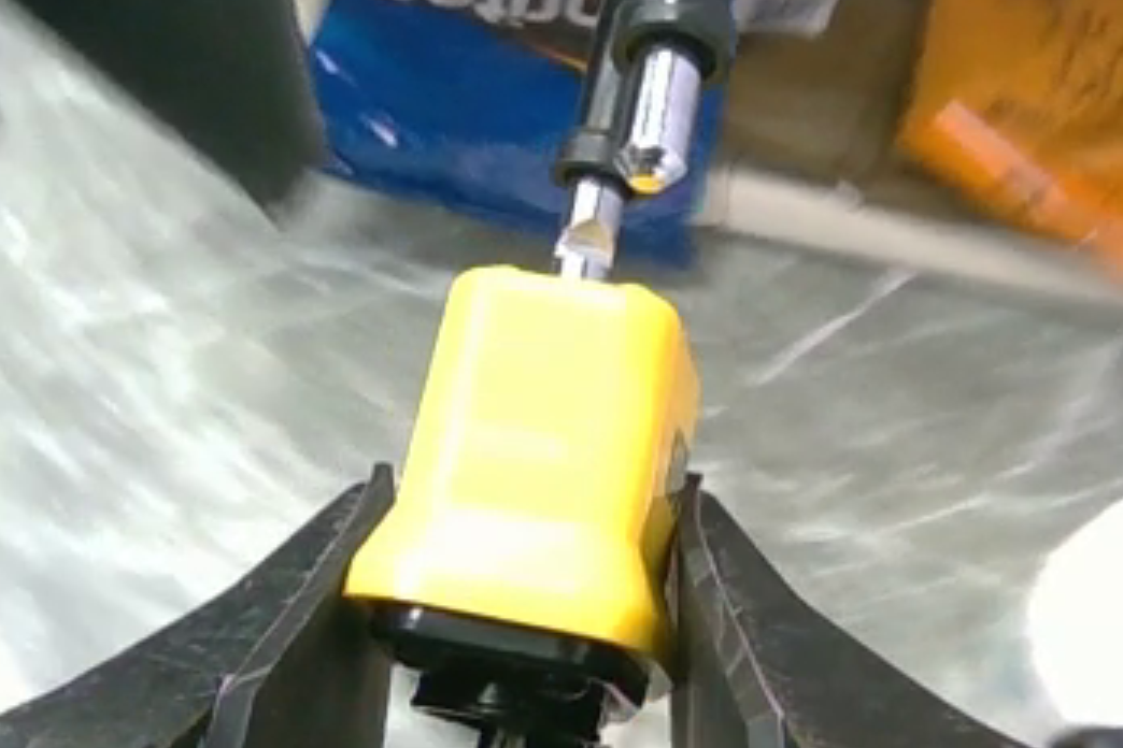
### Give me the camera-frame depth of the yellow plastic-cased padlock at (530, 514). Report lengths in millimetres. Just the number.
115

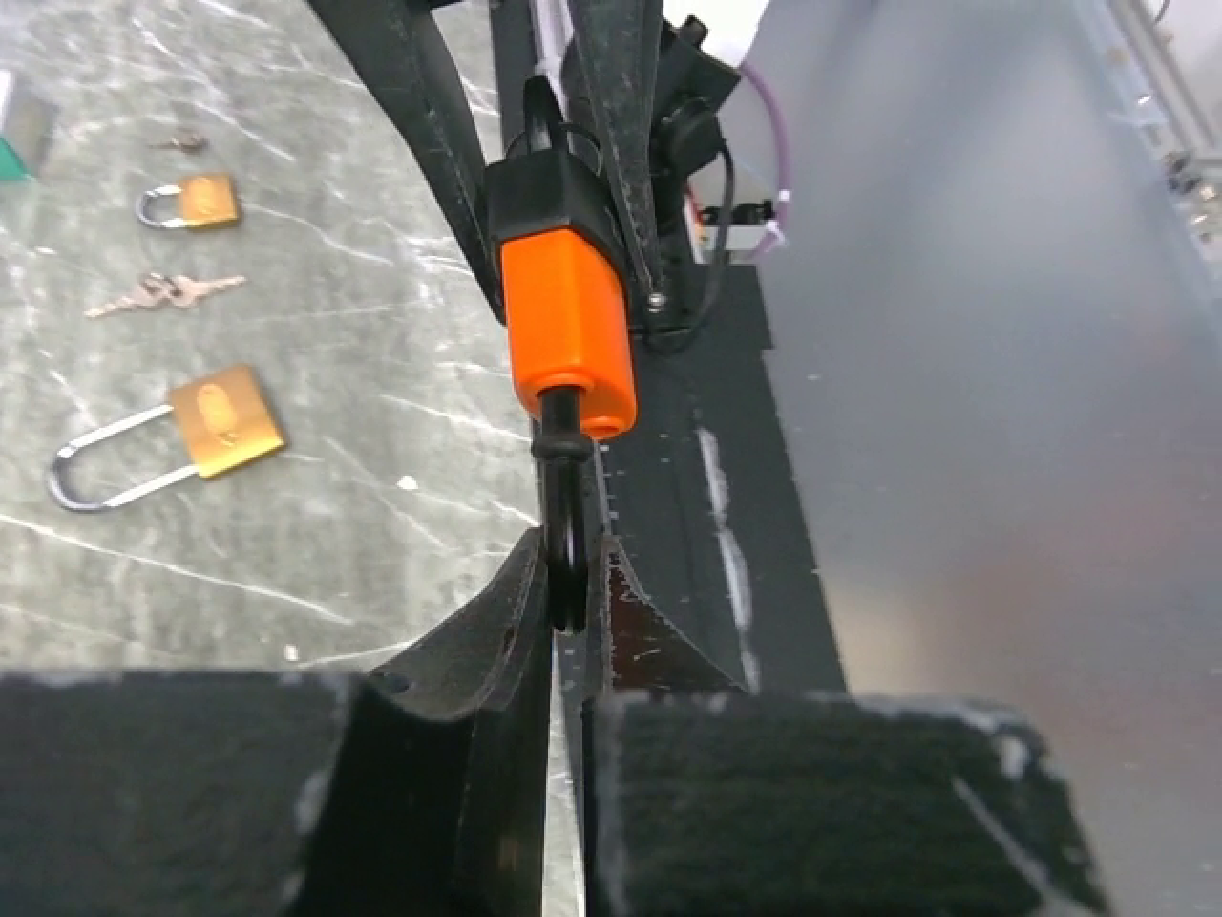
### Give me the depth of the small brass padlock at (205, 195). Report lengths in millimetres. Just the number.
460

